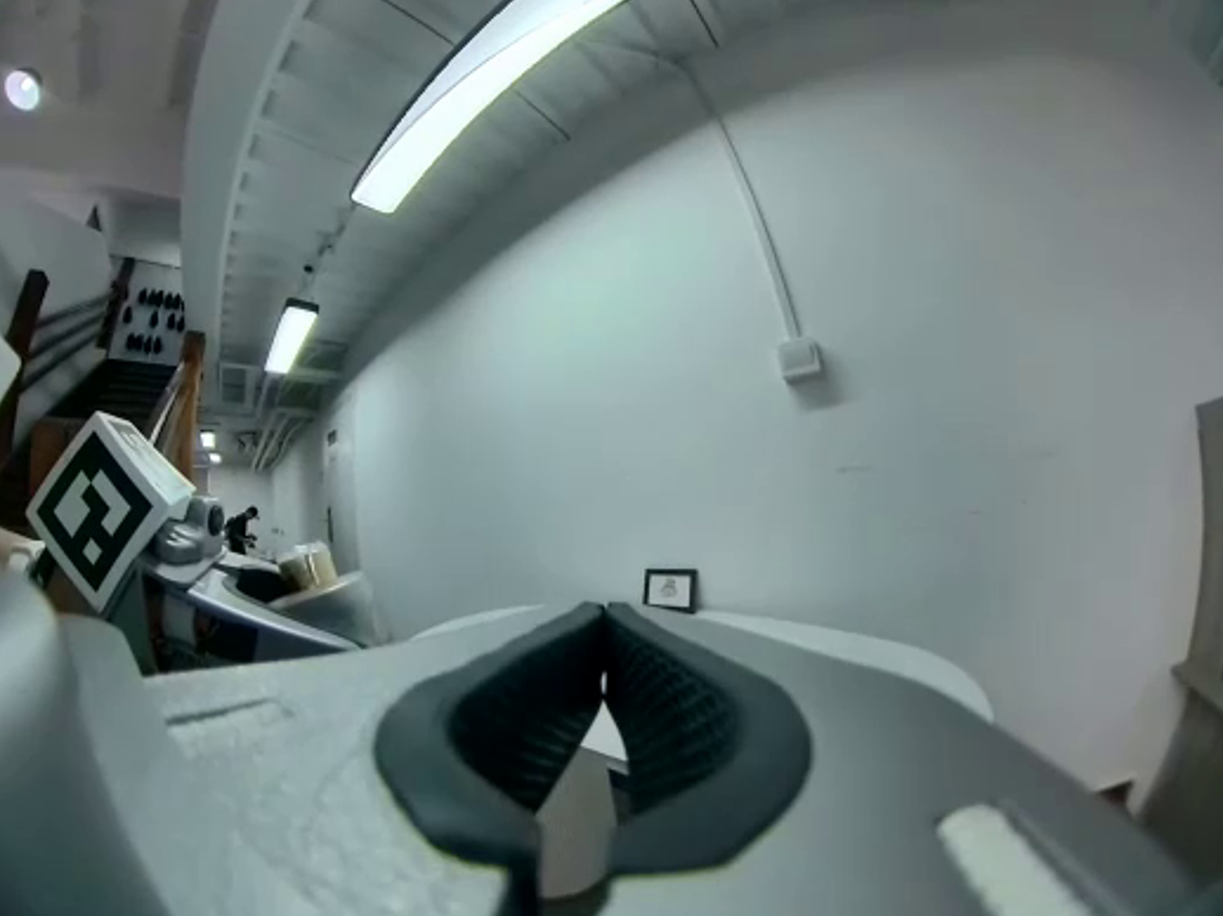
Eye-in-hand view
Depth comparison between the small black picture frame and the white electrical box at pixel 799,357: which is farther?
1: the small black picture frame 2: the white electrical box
1: the small black picture frame

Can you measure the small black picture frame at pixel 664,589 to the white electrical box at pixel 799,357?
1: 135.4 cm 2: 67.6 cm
2: 67.6 cm

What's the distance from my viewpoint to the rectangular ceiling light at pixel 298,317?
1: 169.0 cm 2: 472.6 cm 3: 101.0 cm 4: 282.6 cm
1: 169.0 cm

